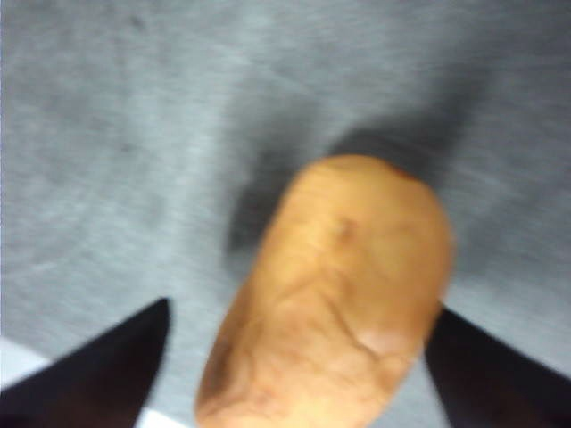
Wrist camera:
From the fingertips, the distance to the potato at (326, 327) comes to 3.3 cm.
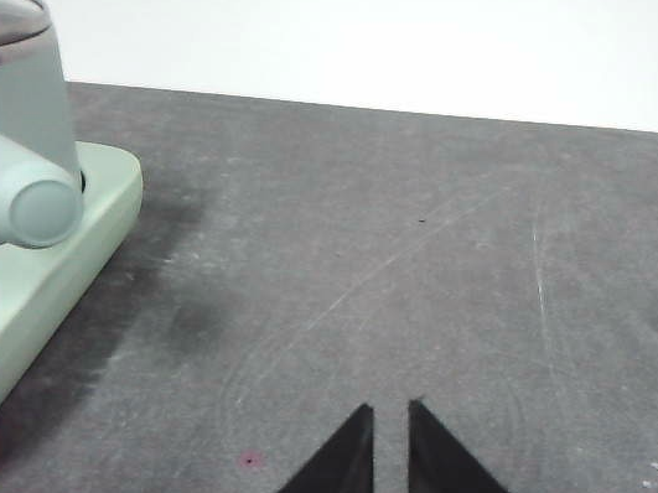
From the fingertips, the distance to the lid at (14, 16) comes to 28.8 cm.
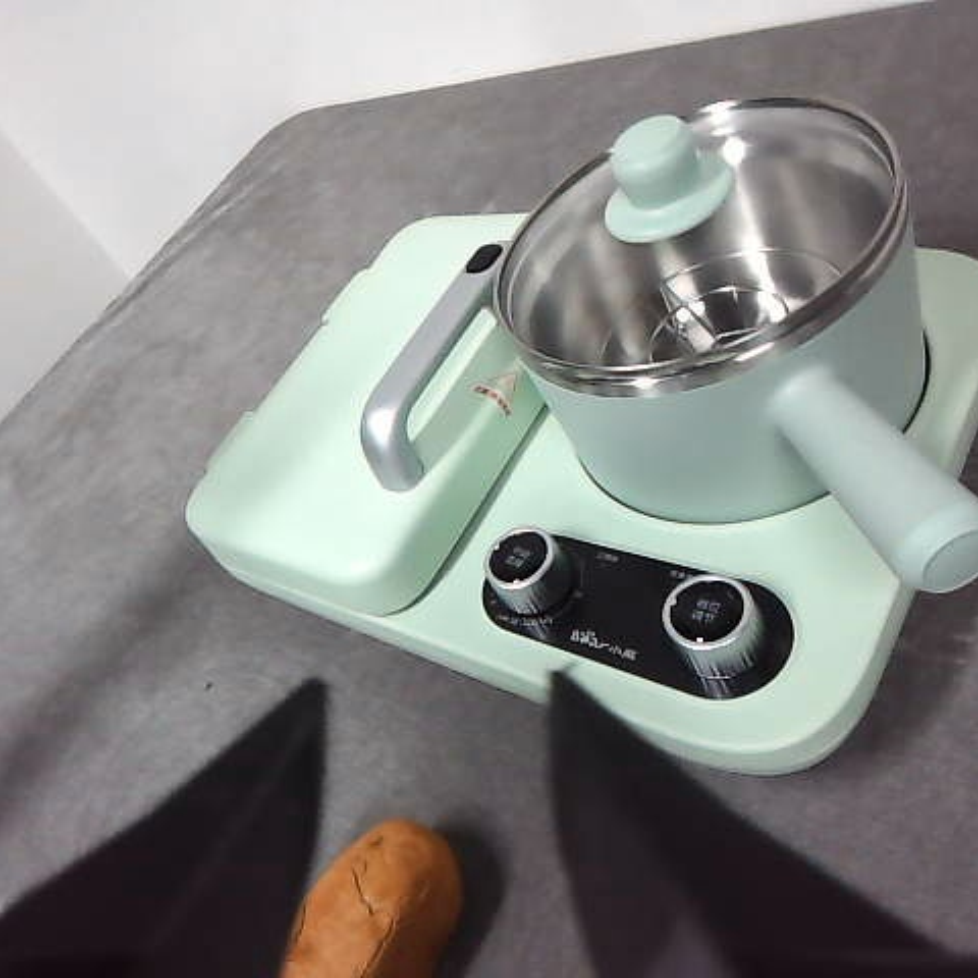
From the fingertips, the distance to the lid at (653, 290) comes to 31.9 cm.
